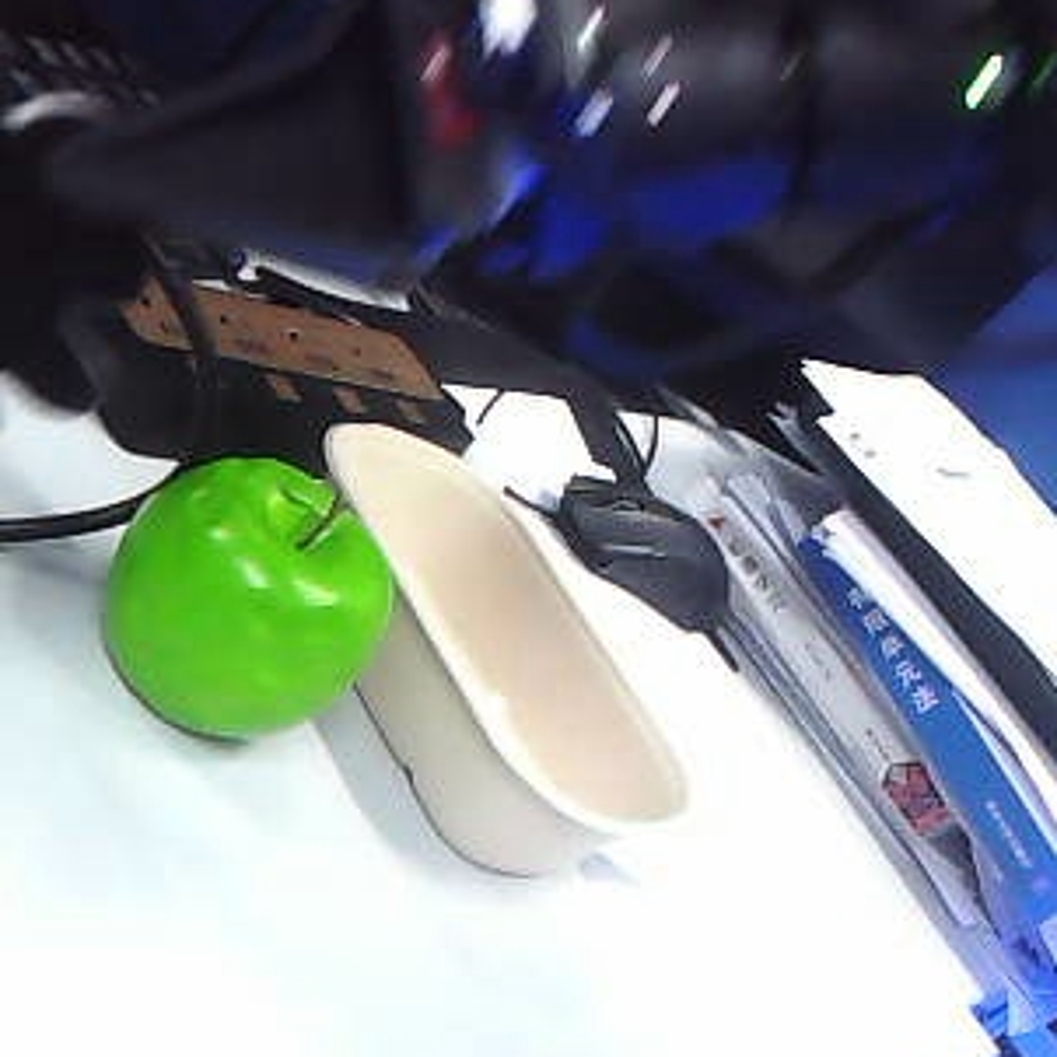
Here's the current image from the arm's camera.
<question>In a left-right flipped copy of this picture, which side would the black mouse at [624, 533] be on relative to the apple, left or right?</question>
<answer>left</answer>
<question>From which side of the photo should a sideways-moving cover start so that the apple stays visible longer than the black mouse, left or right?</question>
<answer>right</answer>
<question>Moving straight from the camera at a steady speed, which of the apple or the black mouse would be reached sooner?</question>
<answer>the apple</answer>
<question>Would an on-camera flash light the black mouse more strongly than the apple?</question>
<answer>no</answer>
